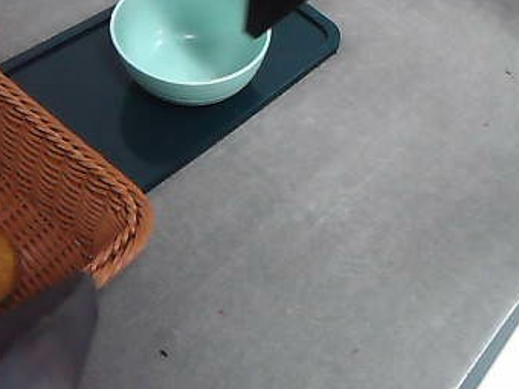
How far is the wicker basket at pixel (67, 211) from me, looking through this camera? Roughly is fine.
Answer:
Its depth is about 46 cm.
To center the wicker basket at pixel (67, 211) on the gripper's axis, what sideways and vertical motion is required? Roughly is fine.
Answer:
It's 19 cm to the left and 15 cm down.
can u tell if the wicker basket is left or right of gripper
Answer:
That's left.
